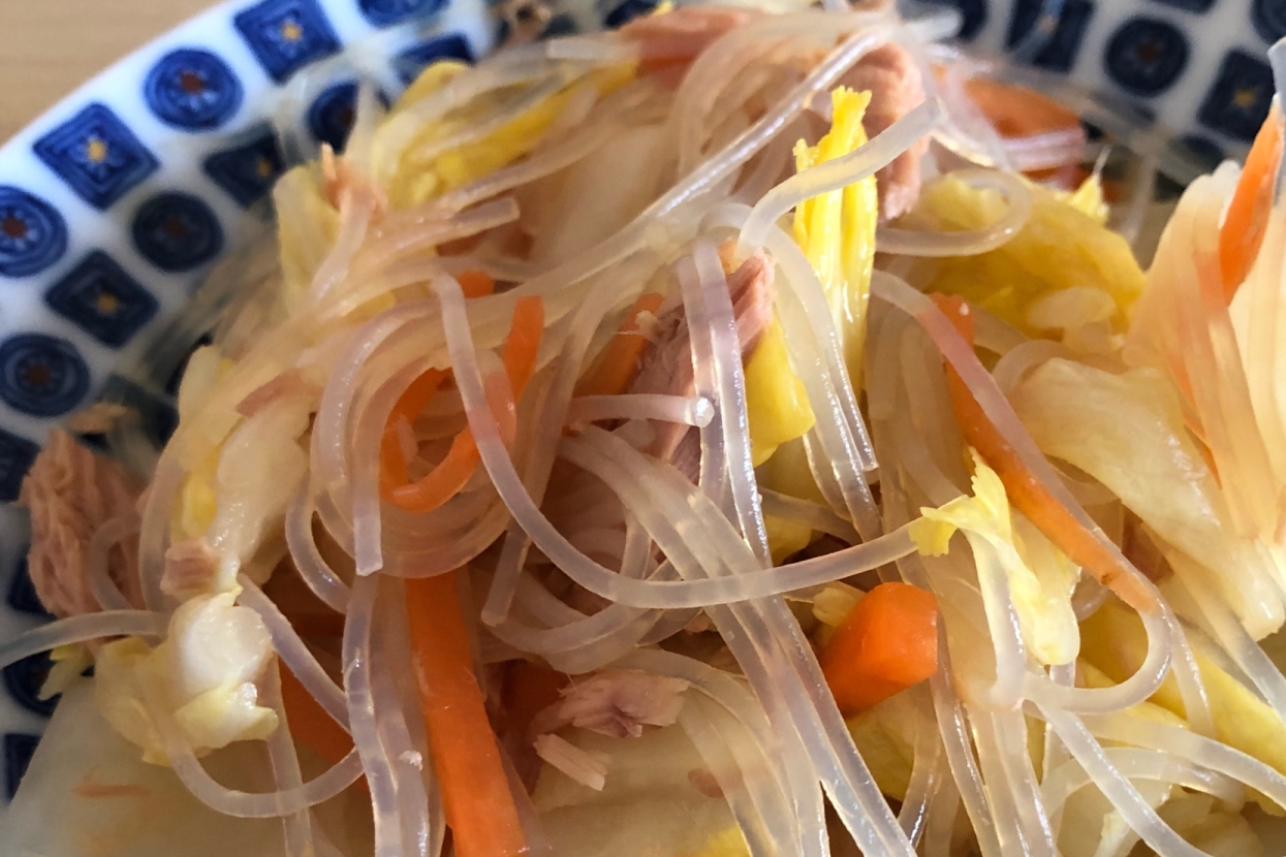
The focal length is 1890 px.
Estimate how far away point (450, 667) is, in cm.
22.5
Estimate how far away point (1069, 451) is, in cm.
23.0
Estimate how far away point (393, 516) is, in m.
0.228
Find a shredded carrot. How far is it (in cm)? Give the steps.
Position in the image: (1027, 485)
Endpoints: (932, 295), (1134, 609)
Apparent size = sqrt((1134 - 932)**2 + (609 - 295)**2) = 373 px
Physical size ~ 4.5 cm
Depth = focal length * physical size / apparent size = 1890 * 4.5 / 373 = 22.8 cm
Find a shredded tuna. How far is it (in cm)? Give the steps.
Position in the image: (680, 353)
Endpoints: (647, 448), (758, 252)
Apparent size = sqrt((758 - 647)**2 + (448 - 252)**2) = 225 px
Physical size ~ 2.7 cm
Depth = focal length * physical size / apparent size = 1890 * 2.7 / 225 = 22.7 cm
